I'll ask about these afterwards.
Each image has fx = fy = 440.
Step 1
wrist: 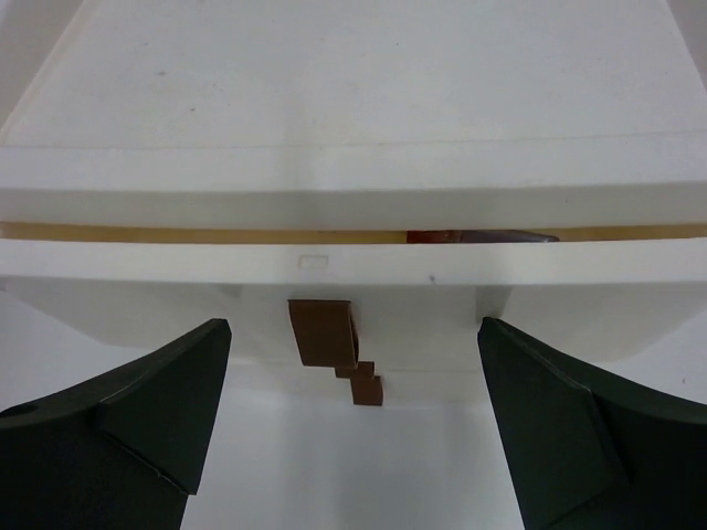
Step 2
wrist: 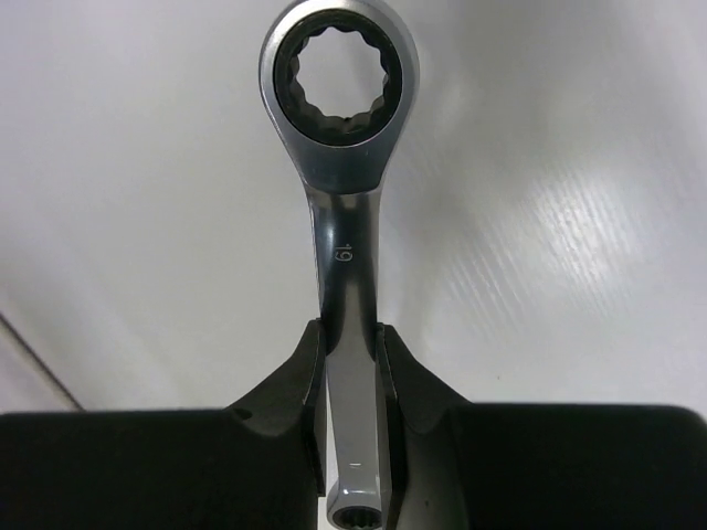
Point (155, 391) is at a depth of 30.4 centimetres.
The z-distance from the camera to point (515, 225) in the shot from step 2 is 18.4 centimetres.
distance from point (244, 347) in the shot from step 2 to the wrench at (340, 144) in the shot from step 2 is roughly 18.4 centimetres
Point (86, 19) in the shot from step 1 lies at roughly 18.8 centimetres from the camera.
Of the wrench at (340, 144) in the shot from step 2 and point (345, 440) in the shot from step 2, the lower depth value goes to the wrench at (340, 144) in the shot from step 2.
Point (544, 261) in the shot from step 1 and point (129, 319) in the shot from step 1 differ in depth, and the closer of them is point (544, 261) in the shot from step 1.
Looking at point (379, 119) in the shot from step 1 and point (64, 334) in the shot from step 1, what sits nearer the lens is point (379, 119) in the shot from step 1.
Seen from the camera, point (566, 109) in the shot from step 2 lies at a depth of 16.0 centimetres.
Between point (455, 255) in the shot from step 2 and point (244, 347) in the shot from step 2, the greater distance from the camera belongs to point (244, 347) in the shot from step 2.
